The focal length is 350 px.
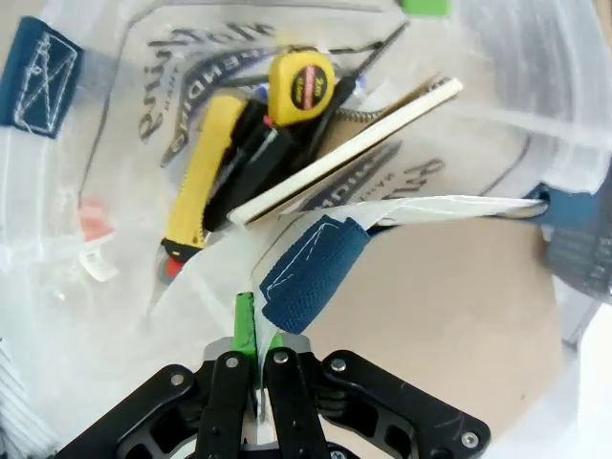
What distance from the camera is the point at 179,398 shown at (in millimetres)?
89

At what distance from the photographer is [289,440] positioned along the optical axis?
0.07m

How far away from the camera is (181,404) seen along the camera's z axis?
8.9 centimetres

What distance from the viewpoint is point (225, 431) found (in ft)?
0.24

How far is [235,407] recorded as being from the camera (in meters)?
0.08

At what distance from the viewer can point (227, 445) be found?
0.233 feet

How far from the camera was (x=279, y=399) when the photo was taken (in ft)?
0.28
